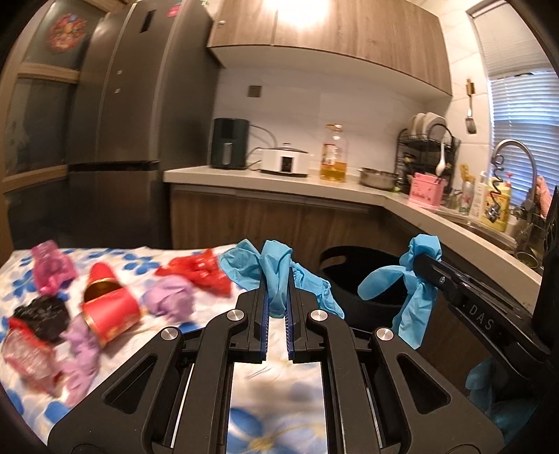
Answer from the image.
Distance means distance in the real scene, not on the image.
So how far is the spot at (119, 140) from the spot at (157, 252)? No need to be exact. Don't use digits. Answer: sixty-three centimetres
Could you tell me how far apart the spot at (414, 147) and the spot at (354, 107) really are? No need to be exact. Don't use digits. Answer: fifty-one centimetres
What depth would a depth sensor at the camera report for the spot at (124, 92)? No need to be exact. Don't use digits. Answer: sixty-three centimetres
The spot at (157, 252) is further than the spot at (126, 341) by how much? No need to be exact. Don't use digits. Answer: twenty-eight centimetres
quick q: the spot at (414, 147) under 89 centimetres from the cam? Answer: no
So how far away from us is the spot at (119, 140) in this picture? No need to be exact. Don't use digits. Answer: seventy centimetres
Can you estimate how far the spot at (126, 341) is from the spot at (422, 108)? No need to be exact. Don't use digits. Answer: one hundred ninety-six centimetres
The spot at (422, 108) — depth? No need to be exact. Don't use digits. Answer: one hundred nineteen centimetres
